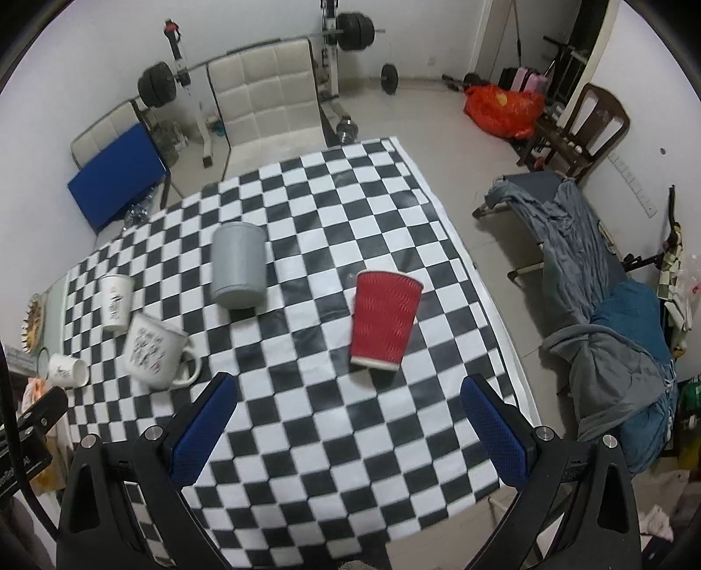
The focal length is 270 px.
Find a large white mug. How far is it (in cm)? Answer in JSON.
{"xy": [154, 347], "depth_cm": 28.4}
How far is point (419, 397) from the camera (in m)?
0.345
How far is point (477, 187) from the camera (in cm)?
144.8
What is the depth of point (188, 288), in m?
0.399
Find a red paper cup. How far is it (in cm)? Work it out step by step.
Location: (388, 297)
Endpoints: (378, 368), (391, 272)
Size in pixels = √((391 - 378)² + (368 - 272)²) = 97 px
Physical size ≈ 11.3 cm
Depth = focal length · physical size / size in pixels = 270 · 11.3 / 97 = 31.5 cm
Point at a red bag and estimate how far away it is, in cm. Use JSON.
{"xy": [502, 113], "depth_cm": 142.6}
